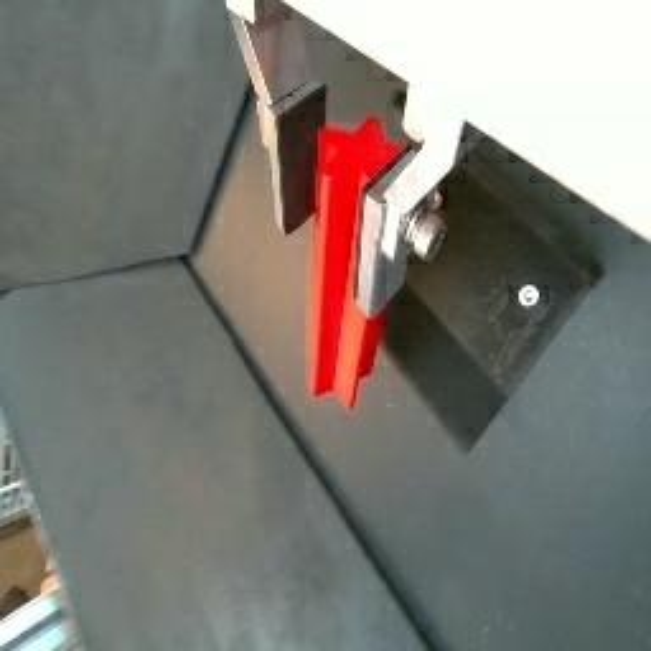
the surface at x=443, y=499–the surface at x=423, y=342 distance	92 millimetres
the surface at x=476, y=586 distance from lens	279 millimetres
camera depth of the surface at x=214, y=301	413 millimetres
